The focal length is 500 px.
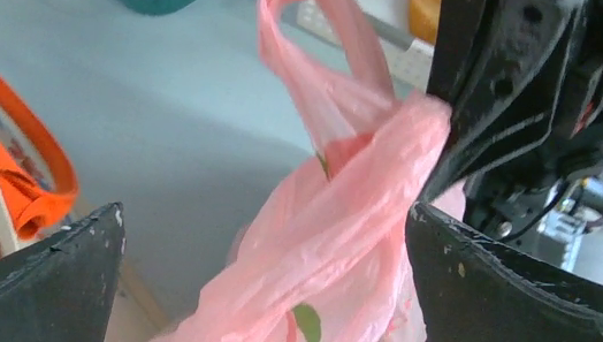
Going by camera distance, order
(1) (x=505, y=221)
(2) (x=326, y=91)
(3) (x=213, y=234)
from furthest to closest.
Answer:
(1) (x=505, y=221), (3) (x=213, y=234), (2) (x=326, y=91)

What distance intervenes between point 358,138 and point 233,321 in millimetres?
103

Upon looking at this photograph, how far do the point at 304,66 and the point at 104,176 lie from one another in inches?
13.95

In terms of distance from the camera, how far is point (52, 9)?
0.565 m

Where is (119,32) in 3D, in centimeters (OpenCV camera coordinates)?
(-21.7, -16.4, 56.7)

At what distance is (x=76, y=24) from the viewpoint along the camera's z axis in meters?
0.562

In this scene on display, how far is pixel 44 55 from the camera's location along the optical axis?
541 millimetres

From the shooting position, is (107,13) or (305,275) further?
(107,13)

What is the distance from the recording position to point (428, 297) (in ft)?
0.430

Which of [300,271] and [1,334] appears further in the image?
[300,271]

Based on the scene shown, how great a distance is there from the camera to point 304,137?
55.5 centimetres

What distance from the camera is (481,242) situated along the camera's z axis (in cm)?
11.2

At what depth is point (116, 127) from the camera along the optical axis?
0.523 m

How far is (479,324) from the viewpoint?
10.1 cm

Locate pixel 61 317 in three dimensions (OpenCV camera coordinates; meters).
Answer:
(-0.051, 0.031, 0.102)

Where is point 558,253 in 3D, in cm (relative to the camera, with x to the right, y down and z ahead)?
(27.2, 8.7, 54.7)

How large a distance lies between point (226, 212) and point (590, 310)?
452 mm

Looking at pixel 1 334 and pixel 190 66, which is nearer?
pixel 1 334

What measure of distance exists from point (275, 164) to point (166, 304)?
0.182 metres

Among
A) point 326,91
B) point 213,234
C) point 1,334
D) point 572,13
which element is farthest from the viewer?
point 213,234

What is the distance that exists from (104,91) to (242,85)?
0.155 meters

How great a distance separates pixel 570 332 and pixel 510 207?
1.671ft

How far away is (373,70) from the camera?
0.777 feet
